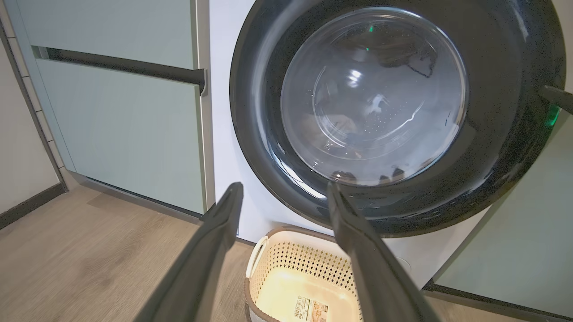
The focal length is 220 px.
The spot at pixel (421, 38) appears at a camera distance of 0.32 metres.
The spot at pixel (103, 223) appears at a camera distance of 0.72 metres.
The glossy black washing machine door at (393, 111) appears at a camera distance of 0.39 metres.
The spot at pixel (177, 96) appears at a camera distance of 0.49 metres.
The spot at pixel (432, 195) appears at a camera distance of 0.39 metres.
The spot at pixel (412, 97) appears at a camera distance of 0.37 metres.
